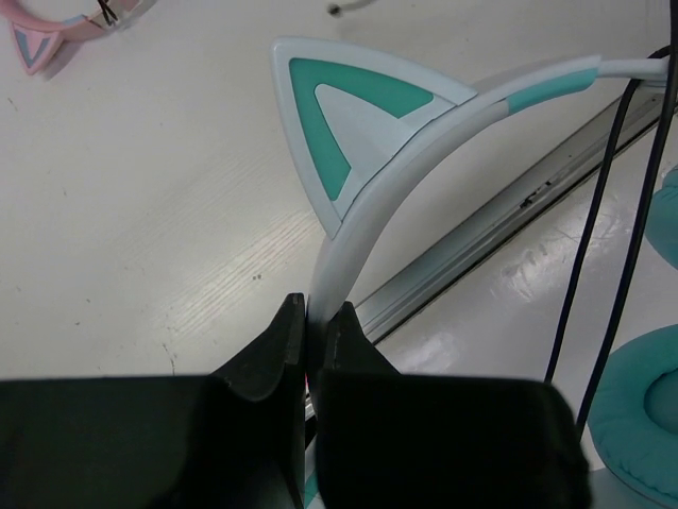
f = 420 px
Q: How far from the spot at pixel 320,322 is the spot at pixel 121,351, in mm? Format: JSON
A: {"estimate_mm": 366}
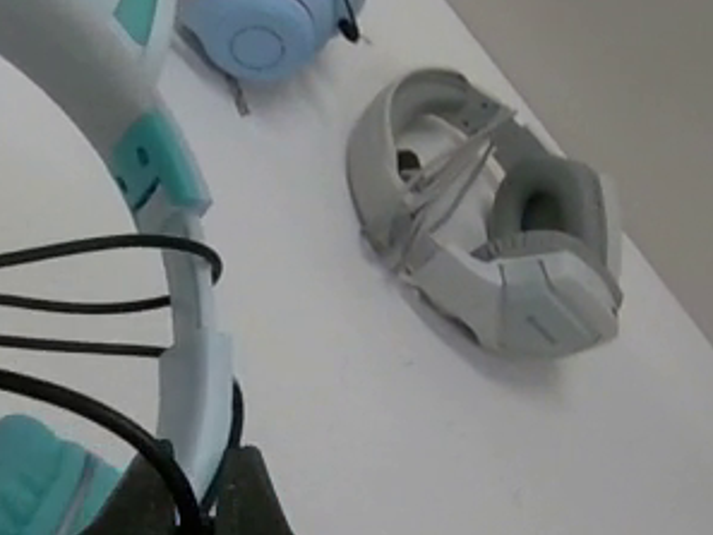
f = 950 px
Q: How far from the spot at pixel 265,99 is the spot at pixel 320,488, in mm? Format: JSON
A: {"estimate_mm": 259}
